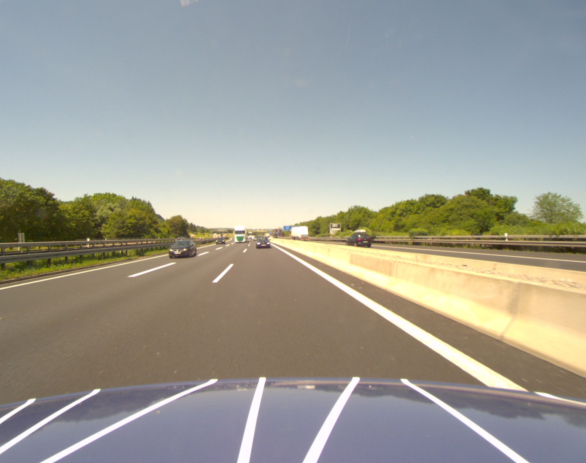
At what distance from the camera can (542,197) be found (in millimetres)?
65607

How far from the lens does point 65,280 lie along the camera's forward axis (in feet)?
35.8

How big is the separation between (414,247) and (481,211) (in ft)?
136

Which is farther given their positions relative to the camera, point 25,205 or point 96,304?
point 25,205

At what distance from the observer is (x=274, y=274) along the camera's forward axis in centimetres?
1165

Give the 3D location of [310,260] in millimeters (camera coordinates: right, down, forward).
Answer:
(920, 1822, 16987)

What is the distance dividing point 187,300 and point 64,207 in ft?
164

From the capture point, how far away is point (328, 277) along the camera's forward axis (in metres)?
10.7

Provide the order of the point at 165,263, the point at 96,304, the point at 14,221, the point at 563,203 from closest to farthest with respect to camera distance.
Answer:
the point at 96,304, the point at 165,263, the point at 14,221, the point at 563,203

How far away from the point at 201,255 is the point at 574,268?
22.9 m

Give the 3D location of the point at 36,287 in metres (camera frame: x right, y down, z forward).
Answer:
(-9.74, 2.13, 9.32)

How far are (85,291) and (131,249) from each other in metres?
15.5

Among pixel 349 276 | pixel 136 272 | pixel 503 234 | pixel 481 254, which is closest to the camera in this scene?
pixel 349 276

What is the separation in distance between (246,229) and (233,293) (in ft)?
196

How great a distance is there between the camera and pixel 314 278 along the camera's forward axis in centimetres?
1053

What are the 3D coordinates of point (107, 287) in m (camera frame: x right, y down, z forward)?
(-6.63, 2.00, 9.05)

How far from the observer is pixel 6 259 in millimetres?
10561

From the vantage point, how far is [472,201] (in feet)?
221

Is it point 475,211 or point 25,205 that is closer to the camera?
point 25,205

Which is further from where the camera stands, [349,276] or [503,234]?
[503,234]

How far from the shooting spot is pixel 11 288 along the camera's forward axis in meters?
9.33

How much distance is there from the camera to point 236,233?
6386cm

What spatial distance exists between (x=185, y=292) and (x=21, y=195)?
1721 inches
